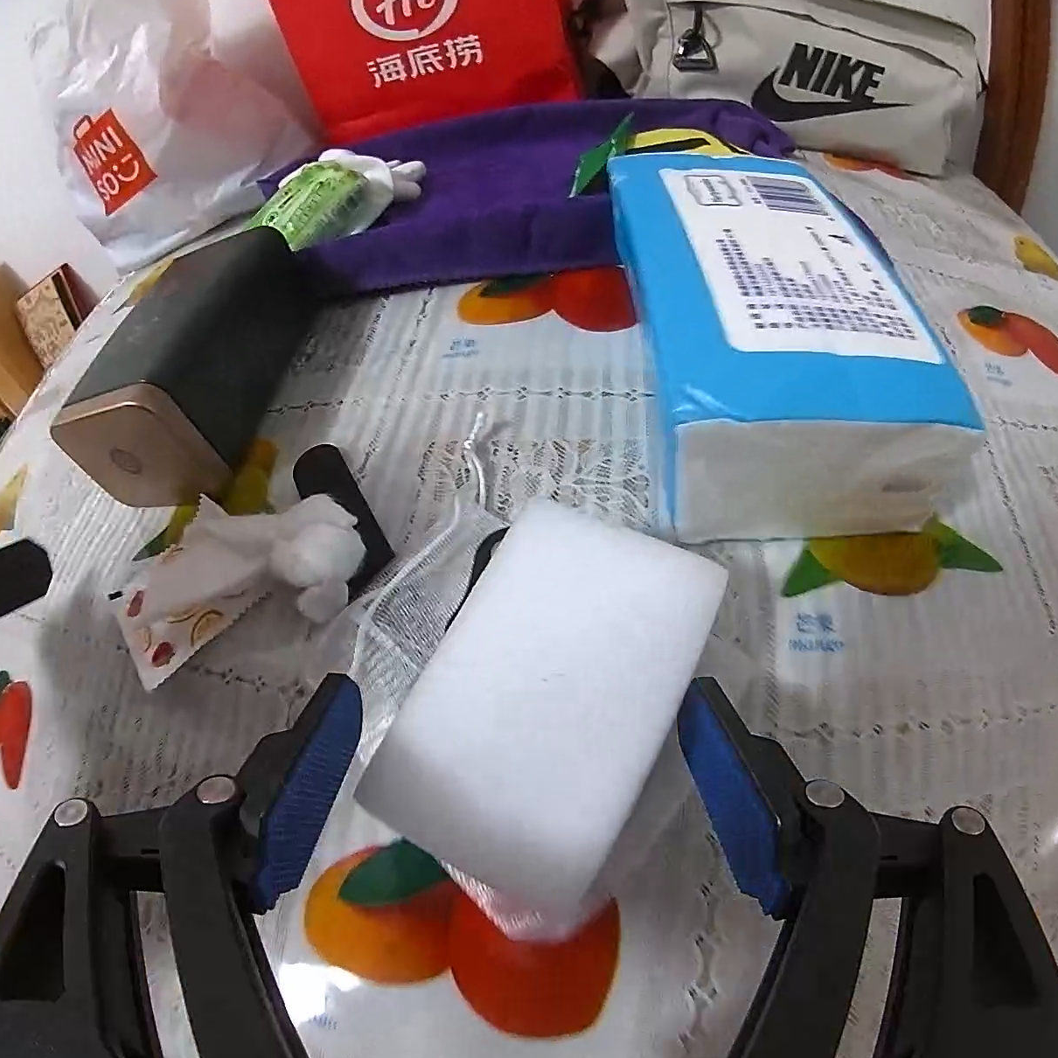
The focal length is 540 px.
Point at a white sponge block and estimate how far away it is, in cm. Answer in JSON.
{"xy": [516, 759], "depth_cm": 9.7}
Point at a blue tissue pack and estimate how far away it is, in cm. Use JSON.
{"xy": [817, 407], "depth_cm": 10.4}
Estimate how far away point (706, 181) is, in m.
0.158
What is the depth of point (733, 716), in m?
0.092
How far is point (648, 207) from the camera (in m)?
0.154
